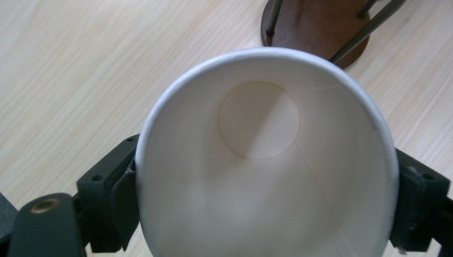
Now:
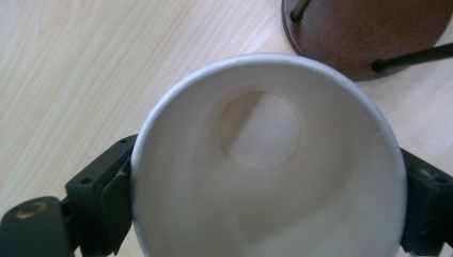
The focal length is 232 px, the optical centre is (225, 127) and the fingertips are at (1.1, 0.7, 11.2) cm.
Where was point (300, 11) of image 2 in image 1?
[271, 28]
